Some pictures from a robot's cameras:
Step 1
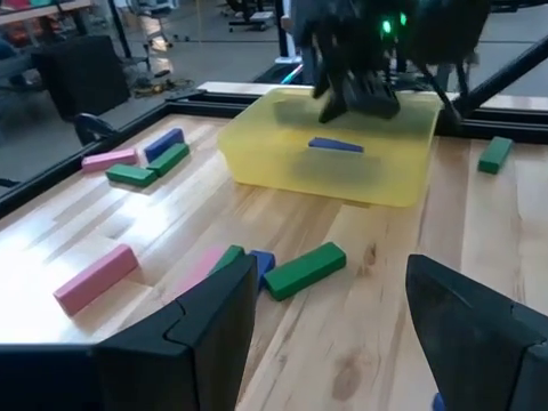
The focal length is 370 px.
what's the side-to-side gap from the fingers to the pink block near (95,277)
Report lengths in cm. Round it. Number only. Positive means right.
-20
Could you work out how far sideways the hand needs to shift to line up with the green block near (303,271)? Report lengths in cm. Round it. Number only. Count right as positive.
-1
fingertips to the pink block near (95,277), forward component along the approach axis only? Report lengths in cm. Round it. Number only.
20
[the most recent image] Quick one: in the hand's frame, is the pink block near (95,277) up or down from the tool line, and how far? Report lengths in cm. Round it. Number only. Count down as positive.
12
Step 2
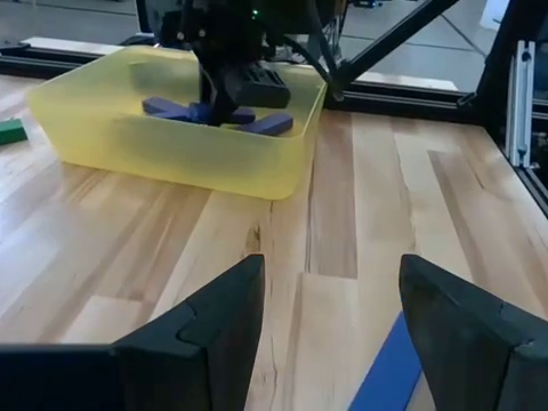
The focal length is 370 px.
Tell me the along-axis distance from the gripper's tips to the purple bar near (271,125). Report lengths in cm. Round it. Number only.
34
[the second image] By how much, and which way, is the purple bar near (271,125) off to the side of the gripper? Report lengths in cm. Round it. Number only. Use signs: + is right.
-5
